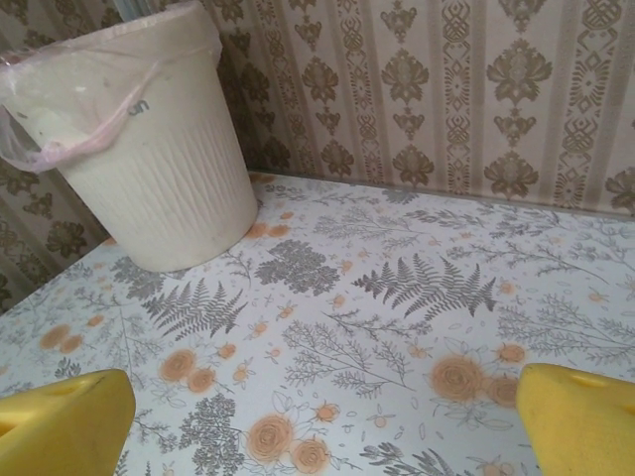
I want to know how far point (14, 163) is from the camera. Measure in centimetres.
44.8 centimetres, roughly.
What distance is there between point (14, 163) and point (266, 64)? Measure in centimetres.
That's roughly 38.5 centimetres.
Let me know whether point (248, 144) is farther from the camera than 40 centimetres. Write 1 for yes and 0 for no.
1
Where along the depth axis is point (559, 334), counting from the camera? Measure in centimetres.
35.1 centimetres, roughly.
